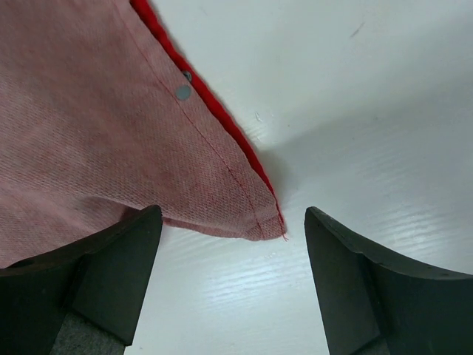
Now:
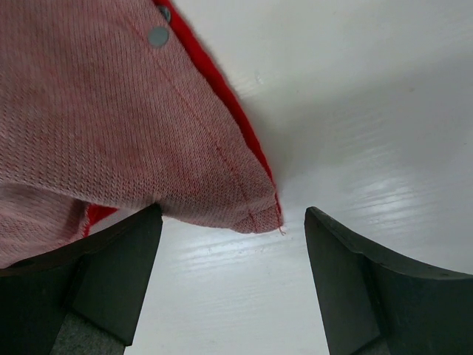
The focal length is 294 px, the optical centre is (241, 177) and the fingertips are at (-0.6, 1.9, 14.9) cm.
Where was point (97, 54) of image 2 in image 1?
[141, 107]
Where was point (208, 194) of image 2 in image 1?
[223, 204]
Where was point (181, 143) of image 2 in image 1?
[201, 167]
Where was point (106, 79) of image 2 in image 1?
[147, 124]
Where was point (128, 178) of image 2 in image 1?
[163, 194]
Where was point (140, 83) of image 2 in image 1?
[171, 126]
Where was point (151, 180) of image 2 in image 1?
[178, 195]
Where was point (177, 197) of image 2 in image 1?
[199, 208]
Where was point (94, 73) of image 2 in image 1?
[138, 121]
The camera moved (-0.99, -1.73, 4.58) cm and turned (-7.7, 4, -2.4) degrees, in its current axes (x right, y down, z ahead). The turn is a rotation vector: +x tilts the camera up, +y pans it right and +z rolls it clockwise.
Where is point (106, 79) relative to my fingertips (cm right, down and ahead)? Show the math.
Match in image 1: (147, 124)
Lens distortion: small
Without the rotation = (147, 124) rotated by (7.7, -4, 2.4) degrees = (123, 75)
Disparity in x = 123 - 106 = 17 px
Pixels from centre = 123 - 241 = -118 px
Depth = (focal length * move right - pixels from centre * move ahead) / disparity = (294 * (-0.99) - (-118) * 4.58) / 17 = (-291.06 - (-540.44)) / 17 = 249.38 / 17 = 14.7 cm
Right of the camera = (x - centre x) * depth / focal length = (106 - 241) * 14.7 / 294 = -6.8 cm
Down from the camera = (y - centre y) * depth / focal length = (79 - 177) * 14.7 / 294 = -4.9 cm
From the fingertips = (right, down, depth) - fingertips = (-6.8, -4.9, 14.7) - (-0.6, 1.9, 14.9) = (-6.2, -6.8, -0.2) cm
Would closing now pinch that exact spot? no
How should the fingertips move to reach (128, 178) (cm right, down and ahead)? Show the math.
Match in image 1: (163, 194)
Lens distortion: small
Without the rotation = (163, 194) rotated by (7.7, -4, 2.4) degrees = (141, 151)
Disparity in y = 151 - 178 = -27 px
Pixels from centre = 151 - 177 = -26 px
Depth = (focal length * move down - pixels from centre * move ahead) / disparity = (294 * (-1.73) - (-26) * 4.58) / (-27) = (-508.62 - (-119.08)) / (-27) = -389.54 / (-27) = 14.4 cm
Right of the camera = (x - centre x) * depth / focal length = (128 - 241) * 14.4 / 294 = -5.5 cm
Down from the camera = (y - centre y) * depth / focal length = (178 - 177) * 14.4 / 294 = 0.0 cm
From the fingertips = (right, down, depth) - fingertips = (-5.5, 0.0, 14.4) - (-0.6, 1.9, 14.9) = (-4.9, -1.9, -0.5) cm
Would closing now pinch that exact spot? maybe
